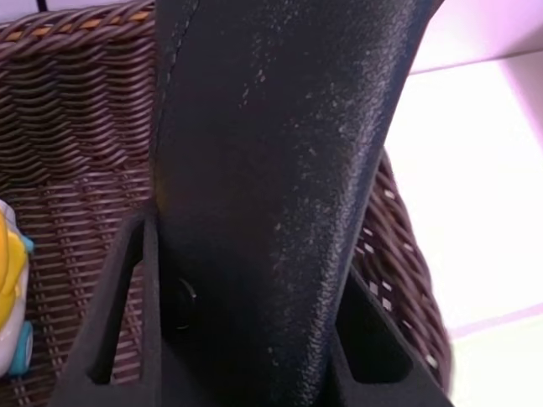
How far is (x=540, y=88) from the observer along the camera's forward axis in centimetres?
40.9

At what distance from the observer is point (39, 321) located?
0.844 ft

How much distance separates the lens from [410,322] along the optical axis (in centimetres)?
21.1

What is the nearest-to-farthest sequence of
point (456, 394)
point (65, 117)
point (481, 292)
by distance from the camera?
point (65, 117)
point (456, 394)
point (481, 292)

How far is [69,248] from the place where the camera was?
0.901 feet

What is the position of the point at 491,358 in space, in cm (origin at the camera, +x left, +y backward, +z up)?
(-12.1, -32.4, -8.8)

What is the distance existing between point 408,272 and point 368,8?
6.35 inches

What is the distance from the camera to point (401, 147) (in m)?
0.37

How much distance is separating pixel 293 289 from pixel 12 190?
0.25 meters

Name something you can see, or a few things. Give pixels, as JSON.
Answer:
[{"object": "flat black pouch", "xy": [268, 184]}]

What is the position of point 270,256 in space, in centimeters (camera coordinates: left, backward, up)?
(0.0, -7.9, -0.8)

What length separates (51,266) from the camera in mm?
268

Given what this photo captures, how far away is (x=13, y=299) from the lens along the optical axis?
21.3 centimetres

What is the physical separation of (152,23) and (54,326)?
0.504ft

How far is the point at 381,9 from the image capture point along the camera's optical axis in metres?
0.07

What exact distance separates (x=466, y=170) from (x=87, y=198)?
9.33 inches

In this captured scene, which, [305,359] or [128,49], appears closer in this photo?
[305,359]

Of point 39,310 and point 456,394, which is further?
point 456,394
